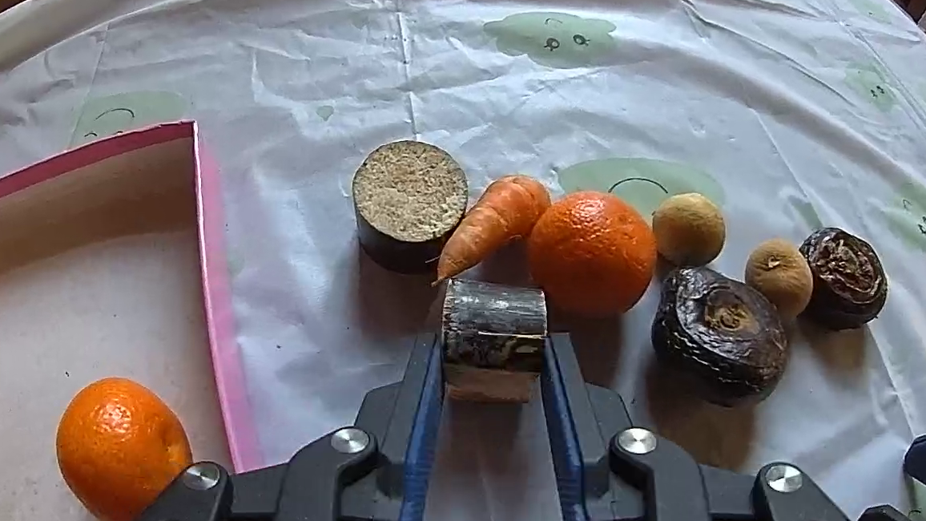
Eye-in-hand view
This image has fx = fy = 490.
Poking the pink tray @ <211, 234> so it moves away from the image's vertical centre line: left or right side? right
Suppose the image is mirrored top-to-bottom; is the carrot then positioned lower in it than the dark stub? yes
Assuming x increases rightward, does the pink tray @ <211, 234> have a larger x-coordinate than the image's centre pixel? no
